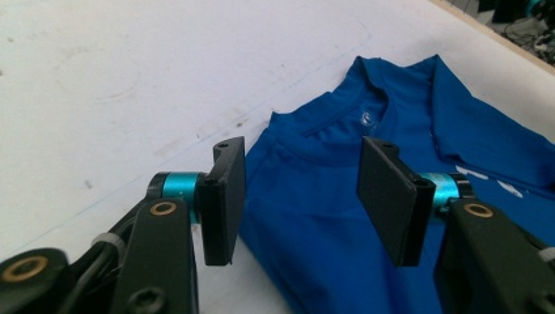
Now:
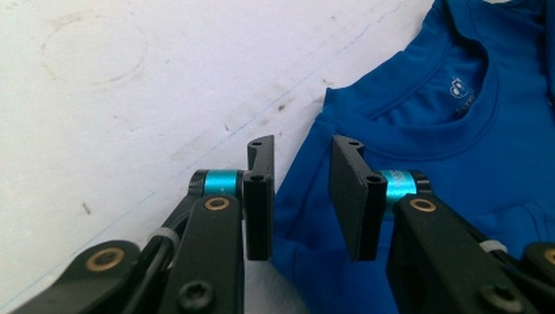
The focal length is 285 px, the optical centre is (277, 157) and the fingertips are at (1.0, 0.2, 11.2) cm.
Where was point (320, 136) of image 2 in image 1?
[264, 143]
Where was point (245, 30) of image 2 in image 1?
[216, 69]
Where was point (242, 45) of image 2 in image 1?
[213, 79]
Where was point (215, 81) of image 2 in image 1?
[191, 103]
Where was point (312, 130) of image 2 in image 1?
[259, 139]
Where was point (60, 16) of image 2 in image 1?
[72, 47]
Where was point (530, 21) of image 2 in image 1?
[423, 78]
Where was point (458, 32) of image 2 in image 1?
[370, 82]
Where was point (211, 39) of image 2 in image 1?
[189, 73]
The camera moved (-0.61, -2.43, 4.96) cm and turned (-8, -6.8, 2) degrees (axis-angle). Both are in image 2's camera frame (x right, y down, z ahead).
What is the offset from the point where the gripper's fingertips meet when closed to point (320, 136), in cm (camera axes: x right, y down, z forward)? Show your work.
In image 1: (264, 143)
Lens distortion: small
Corrected for the turn = (264, 143) rotated by (8, 6.8, -2) degrees = (297, 102)
Shift in y = 102 - 136 = -34 px
Pixels from centre = 102 - 157 = -55 px
Depth = (focal length × move down - pixels from centre × move ahead) / shift = (285 × (-2.43) - (-55) × 4.96) / (-34) = (-692.55 - (-272.8)) / (-34) = -419.75 / (-34) = 12.3 cm
Right of the camera = (x - centre x) × depth / focal length = (320 - 277) × 12.3 / 285 = 1.9 cm
Down from the camera = (y - centre y) × depth / focal length = (136 - 157) × 12.3 / 285 = -0.9 cm
Offset = (right, down, depth) - fingertips = (1.9, -0.9, 12.3) - (1.0, 0.2, 11.2) = (0.9, -1.1, 1.1) cm
Would the fingertips close on that exact spot? no
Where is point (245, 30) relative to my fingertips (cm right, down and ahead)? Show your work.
In image 1: (216, 69)
Lens distortion: small
Corrected for the turn = (216, 69) rotated by (8, 6.8, -2) degrees = (245, 27)
Shift in y = 27 - 30 = -3 px, too small to triangulate
Depth by eye ≈ 16.8 cm
Right of the camera = (x - centre x) × depth / focal length = (245 - 277) × 16.8 / 285 = -1.9 cm
Down from the camera = (y - centre y) × depth / focal length = (30 - 157) × 16.8 / 285 = -7.5 cm
Offset = (right, down, depth) - fingertips = (-1.9, -7.5, 16.8) - (1.0, 0.2, 11.2) = (-2.9, -7.7, 5.6) cm
Would the fingertips close on that exact spot? no
